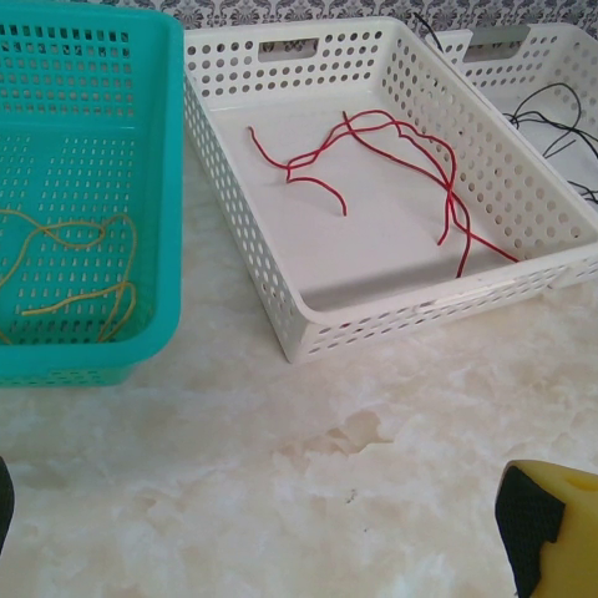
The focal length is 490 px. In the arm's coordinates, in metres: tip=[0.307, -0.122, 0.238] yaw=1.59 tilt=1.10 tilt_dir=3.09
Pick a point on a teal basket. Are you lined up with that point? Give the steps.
Teal basket: pixel (172, 187)
Where the gripper would land if lowered straight down: below the picture
Error right in the picture ≈ -0.036 m
Error up in the picture ≈ 0.212 m
Picture right, in the arm's axes = (cos(yaw), sin(yaw)) = (cos(1.59), sin(1.59)) = (-0.019, 1.000)
Picture up, in the arm's axes = (-sin(yaw), cos(yaw)) = (-1.000, -0.019)
Move = error right · picture right + error up · picture up = -0.036 · (-0.019, 1.000) + 0.212 · (-1.000, -0.019) = (-0.211, -0.040) m
Goal = tip + move = (0.307, -0.122) + (-0.211, -0.040) = (0.096, -0.162) m
Length of the move = √((-0.211)² + (-0.040)²) = 0.215 m
Lined up (within 0.02 m)? 0.215 ≥ 0.02, so no
